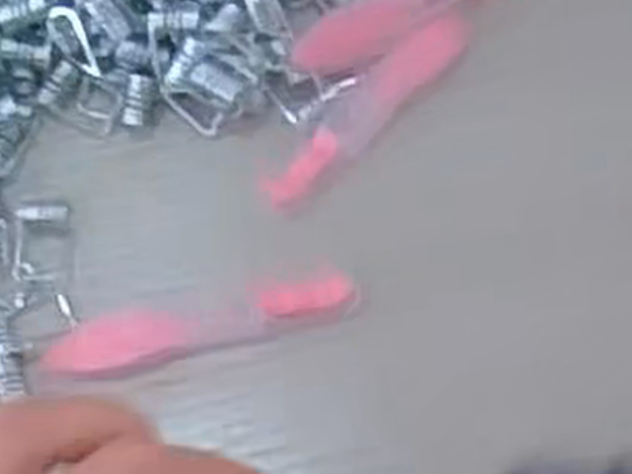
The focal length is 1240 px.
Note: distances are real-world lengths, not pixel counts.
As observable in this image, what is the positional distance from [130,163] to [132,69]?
2.5cm

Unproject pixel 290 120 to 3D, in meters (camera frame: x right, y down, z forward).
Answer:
(-0.007, -0.031, 0.338)

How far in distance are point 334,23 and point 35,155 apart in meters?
0.09

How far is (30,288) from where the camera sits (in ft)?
1.06

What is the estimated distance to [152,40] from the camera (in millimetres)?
339

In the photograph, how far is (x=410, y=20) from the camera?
0.34m

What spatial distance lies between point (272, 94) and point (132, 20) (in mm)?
42

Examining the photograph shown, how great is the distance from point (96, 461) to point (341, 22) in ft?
0.49

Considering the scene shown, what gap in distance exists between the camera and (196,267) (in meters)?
0.33

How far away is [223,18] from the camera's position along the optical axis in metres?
0.34

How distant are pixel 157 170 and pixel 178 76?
26 mm

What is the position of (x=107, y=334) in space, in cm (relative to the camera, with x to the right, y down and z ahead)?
(-5.3, 2.5, 31.8)

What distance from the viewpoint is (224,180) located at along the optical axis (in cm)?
33.5

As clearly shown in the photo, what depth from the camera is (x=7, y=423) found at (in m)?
0.24

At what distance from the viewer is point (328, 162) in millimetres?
330

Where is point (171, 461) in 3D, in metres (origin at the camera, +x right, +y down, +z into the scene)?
(-0.029, 0.045, 0.248)

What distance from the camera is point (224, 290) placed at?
32.1 cm
